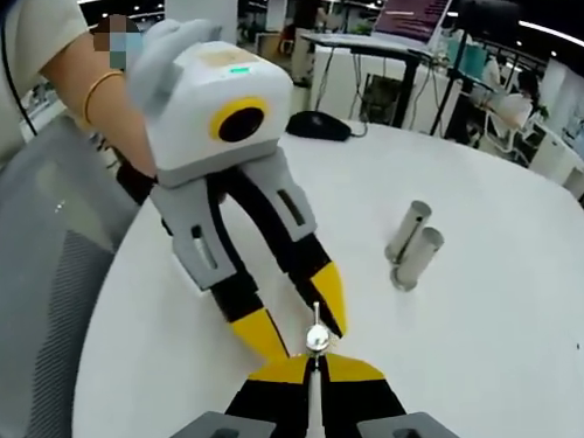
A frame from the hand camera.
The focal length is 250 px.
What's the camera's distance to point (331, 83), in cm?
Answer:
174.7 centimeters
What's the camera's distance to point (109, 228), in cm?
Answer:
23.6 centimeters
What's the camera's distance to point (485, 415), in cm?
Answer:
10.7 centimeters
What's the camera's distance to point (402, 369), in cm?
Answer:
15.0 centimeters
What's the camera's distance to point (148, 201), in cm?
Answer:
27.6 centimeters
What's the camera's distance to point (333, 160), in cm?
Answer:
34.7 centimeters
